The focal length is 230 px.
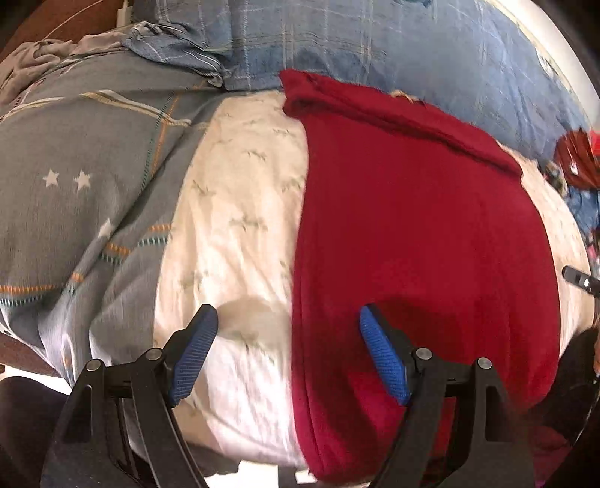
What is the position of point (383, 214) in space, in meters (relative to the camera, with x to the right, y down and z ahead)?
(0.067, -0.022, 0.153)

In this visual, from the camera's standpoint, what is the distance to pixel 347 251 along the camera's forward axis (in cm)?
13.6

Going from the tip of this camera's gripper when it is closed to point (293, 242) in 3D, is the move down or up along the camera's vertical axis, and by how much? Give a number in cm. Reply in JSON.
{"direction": "up", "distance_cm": 3.7}

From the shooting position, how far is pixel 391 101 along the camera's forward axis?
0.849 feet

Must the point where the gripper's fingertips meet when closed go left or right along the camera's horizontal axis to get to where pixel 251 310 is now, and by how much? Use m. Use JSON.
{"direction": "left", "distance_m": 0.020}

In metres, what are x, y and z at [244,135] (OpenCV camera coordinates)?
(-0.045, -0.112, 0.213)

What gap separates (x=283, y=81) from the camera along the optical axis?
0.885 feet

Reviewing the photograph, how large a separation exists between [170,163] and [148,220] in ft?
0.271

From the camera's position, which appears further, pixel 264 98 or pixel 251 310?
pixel 264 98

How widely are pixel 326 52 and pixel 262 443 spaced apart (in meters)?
0.514

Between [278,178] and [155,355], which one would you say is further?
[278,178]

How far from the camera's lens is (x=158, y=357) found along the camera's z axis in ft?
0.221

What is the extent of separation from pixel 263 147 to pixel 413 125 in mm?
182

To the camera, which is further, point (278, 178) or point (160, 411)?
point (278, 178)

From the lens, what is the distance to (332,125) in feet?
0.690

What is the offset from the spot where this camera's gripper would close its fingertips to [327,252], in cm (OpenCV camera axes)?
(2.3, -3.1, 0.5)

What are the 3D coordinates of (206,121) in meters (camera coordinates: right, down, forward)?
(-0.110, -0.165, 0.261)

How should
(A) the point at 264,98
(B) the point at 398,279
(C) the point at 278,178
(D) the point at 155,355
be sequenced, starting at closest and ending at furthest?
(D) the point at 155,355 → (B) the point at 398,279 → (C) the point at 278,178 → (A) the point at 264,98

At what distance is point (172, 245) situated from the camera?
143 millimetres

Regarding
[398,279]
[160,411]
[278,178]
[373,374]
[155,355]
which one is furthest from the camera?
[278,178]

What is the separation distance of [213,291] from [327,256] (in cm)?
6.9

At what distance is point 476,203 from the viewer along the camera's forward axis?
0.171m

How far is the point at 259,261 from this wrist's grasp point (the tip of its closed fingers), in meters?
0.031

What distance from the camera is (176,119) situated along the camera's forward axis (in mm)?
228

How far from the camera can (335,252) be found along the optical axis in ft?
0.445

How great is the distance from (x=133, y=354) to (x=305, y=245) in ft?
0.405

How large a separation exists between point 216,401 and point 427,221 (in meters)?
0.184
